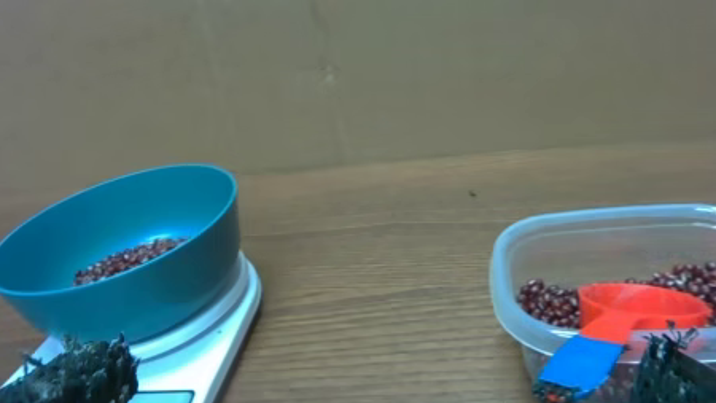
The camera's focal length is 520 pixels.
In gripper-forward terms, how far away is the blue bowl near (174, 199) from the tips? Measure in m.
0.319m
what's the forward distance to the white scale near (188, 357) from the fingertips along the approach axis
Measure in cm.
18.9cm
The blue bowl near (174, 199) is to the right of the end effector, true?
no
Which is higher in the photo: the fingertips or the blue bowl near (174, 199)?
the blue bowl near (174, 199)
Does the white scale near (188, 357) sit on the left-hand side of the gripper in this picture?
yes
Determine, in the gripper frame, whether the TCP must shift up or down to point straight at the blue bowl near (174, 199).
down
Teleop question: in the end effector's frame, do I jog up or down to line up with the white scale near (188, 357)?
down
